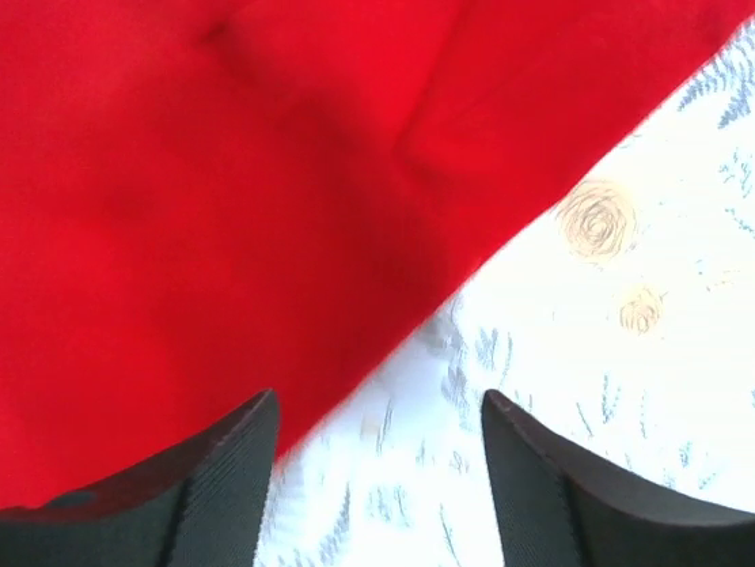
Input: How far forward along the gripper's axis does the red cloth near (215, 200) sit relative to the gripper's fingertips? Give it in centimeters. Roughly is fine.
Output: 9 centimetres
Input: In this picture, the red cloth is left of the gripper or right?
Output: Left
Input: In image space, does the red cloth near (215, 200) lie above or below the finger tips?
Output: Above
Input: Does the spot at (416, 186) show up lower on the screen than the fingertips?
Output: No
